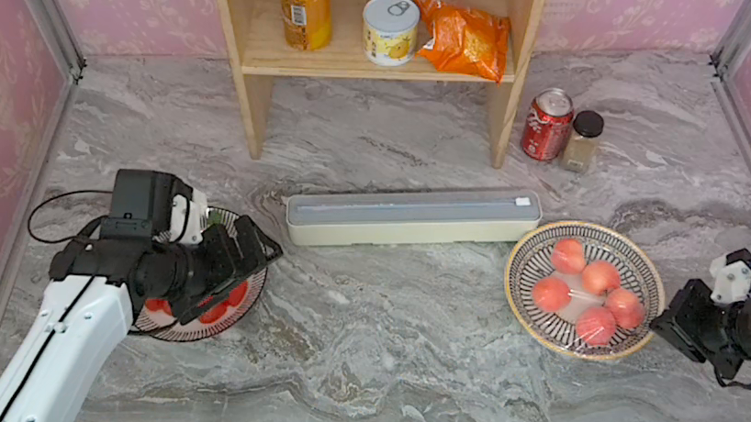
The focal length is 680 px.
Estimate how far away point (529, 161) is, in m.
1.083
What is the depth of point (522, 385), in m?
0.865
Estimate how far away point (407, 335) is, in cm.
90.8
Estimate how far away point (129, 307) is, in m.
0.578
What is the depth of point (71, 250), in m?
0.596
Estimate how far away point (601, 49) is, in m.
1.255
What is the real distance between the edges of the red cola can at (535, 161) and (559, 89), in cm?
12.2
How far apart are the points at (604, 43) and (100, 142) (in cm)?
89.9
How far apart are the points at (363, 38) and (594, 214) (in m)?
0.444
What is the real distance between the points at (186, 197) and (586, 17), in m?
0.764
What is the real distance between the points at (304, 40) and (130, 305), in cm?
44.7
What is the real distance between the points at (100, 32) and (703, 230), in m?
1.055
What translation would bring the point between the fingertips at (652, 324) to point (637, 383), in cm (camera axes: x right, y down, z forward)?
-2.0, 7.4, -0.2
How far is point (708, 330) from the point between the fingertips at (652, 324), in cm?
12.1
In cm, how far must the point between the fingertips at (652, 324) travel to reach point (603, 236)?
14.1
